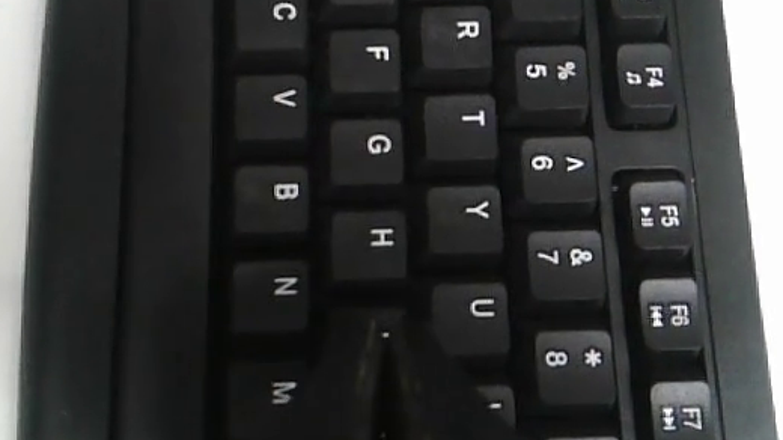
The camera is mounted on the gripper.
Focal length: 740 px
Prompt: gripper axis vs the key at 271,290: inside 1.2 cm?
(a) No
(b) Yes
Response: a

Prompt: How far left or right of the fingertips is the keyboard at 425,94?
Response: right: 0.9 cm

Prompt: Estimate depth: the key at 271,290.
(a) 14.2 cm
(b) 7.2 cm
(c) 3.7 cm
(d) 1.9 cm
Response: a

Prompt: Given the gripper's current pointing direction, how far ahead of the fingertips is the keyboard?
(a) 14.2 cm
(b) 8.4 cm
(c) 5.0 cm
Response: c

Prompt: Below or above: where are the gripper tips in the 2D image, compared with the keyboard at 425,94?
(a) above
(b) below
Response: b

